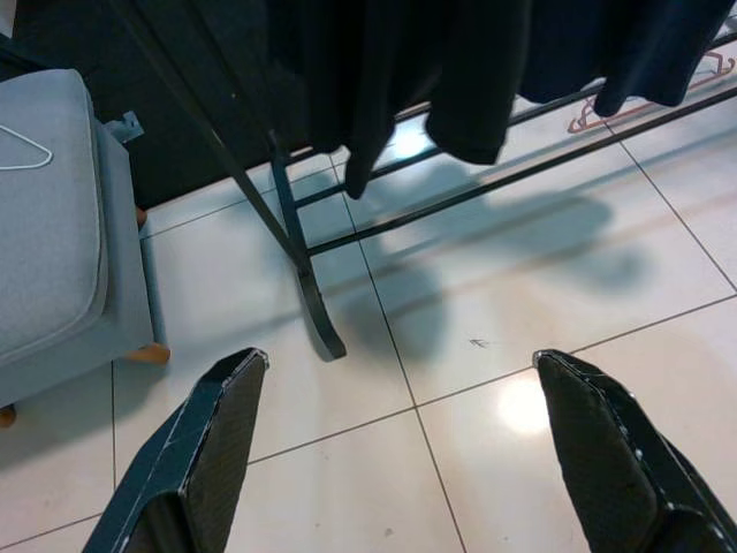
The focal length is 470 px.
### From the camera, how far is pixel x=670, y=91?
roughly 57 centimeters

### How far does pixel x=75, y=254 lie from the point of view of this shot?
roughly 65 centimeters

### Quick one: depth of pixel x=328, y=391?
roughly 85 centimeters

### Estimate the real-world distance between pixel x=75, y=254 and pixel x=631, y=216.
roughly 93 centimeters

